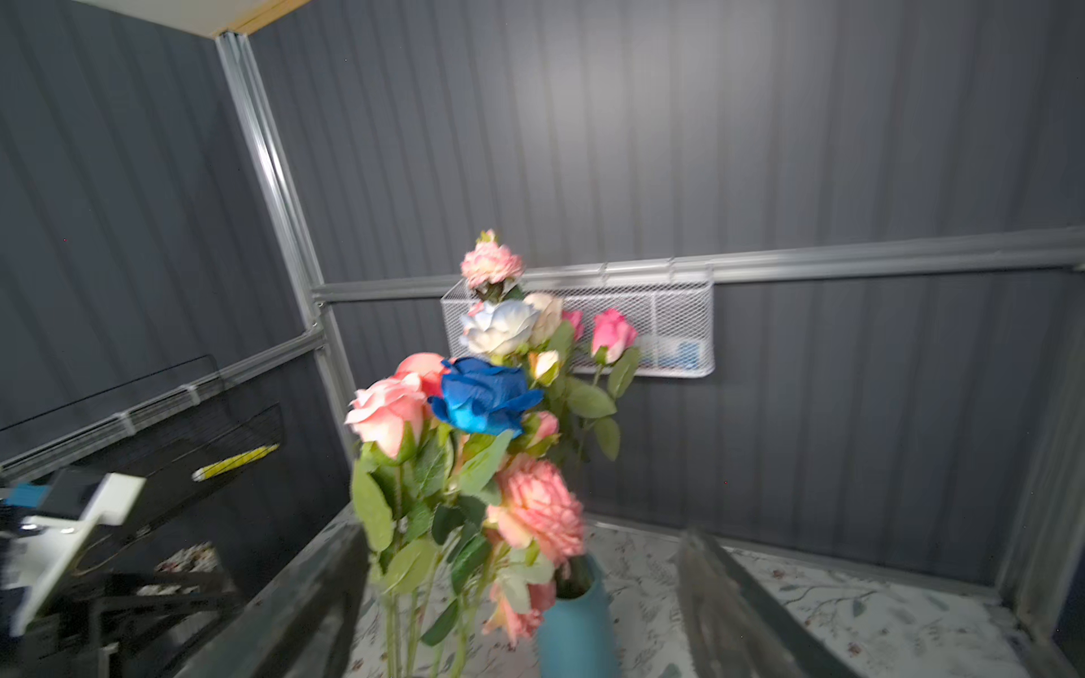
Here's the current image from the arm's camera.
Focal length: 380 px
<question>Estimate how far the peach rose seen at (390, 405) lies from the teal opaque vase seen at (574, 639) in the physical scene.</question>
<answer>0.303m</answer>
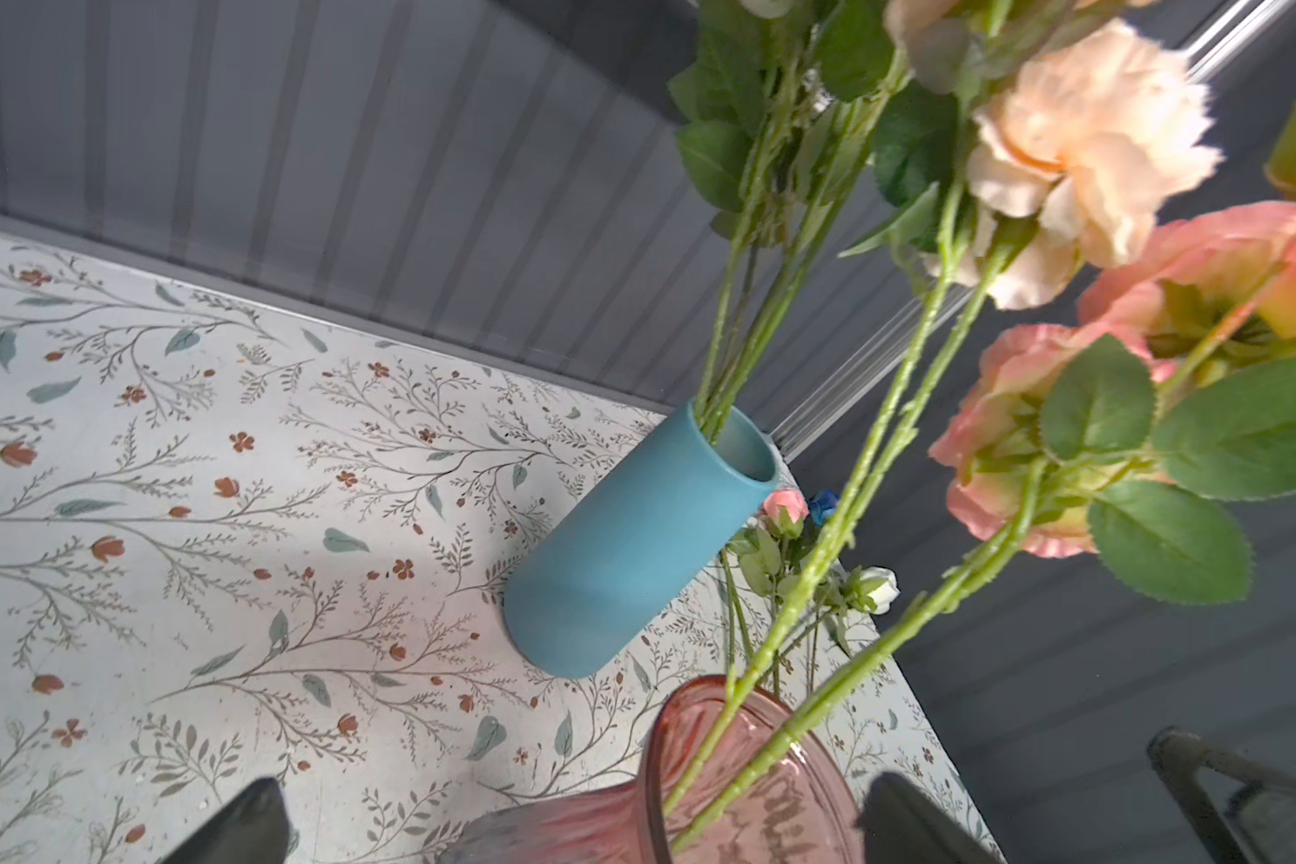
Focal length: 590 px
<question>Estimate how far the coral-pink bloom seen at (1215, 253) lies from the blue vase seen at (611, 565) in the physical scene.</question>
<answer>0.284m</answer>
